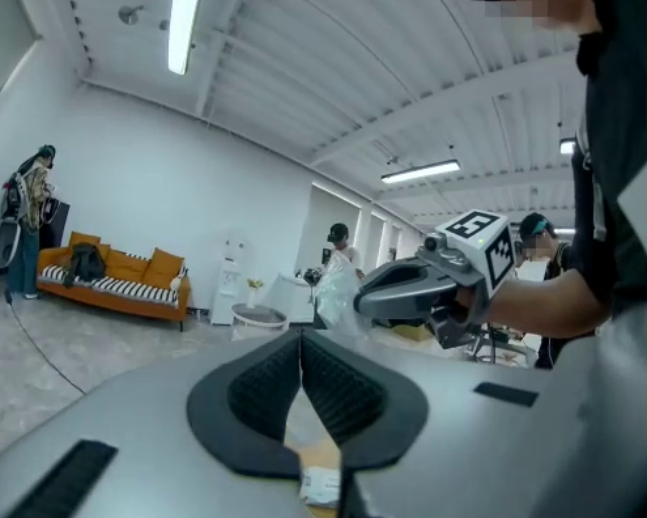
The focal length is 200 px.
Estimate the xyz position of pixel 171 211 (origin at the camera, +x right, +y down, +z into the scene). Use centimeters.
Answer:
(-206.6, -61.8, 218.0)

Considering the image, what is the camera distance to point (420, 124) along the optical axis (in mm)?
2062

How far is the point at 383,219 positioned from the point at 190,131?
481.2 cm

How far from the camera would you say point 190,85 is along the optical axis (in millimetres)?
1650

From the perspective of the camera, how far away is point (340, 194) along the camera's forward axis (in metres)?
4.11

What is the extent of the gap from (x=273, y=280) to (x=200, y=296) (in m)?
1.20

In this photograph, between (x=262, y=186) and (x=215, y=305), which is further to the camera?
(x=262, y=186)

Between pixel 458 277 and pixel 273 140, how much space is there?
3415 mm

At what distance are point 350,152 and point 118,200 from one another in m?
3.60

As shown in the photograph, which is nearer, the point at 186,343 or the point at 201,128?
the point at 186,343

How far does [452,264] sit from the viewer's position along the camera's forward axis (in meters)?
0.20

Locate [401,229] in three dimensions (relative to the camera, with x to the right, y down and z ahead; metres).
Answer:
(2.368, -0.850, 5.754)

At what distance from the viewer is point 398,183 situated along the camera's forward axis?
12.622 ft

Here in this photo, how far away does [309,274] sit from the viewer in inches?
84.12

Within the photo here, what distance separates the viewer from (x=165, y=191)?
6.851ft

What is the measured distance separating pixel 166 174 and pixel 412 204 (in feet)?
17.28

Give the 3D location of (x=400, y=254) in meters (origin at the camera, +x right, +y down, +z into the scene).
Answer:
(2.293, -0.111, 5.753)

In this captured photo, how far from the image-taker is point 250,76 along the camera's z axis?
1609 mm

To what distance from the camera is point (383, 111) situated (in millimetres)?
1981

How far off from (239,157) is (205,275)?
1904 mm

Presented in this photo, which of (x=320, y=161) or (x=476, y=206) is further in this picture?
(x=476, y=206)
